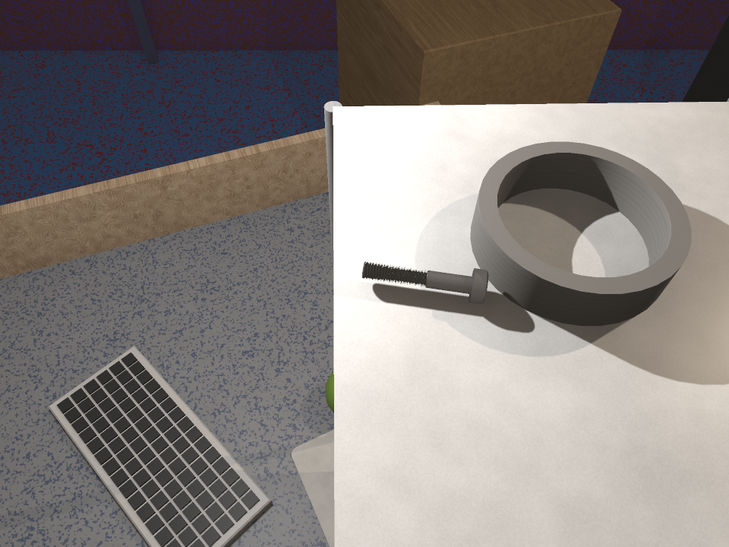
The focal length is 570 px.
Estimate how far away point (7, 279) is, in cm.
89.0
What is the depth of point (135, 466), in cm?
70.0
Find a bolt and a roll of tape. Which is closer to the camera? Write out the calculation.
Bolt: pixel (433, 279), depth ≈ 24.7 cm
Roll of tape: pixel (600, 183), depth ≈ 28.6 cm
Compare the depths: 24.7 < 28.6
Closer: bolt
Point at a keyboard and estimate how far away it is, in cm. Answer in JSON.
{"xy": [159, 457], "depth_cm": 71.0}
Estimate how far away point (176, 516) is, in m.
0.665
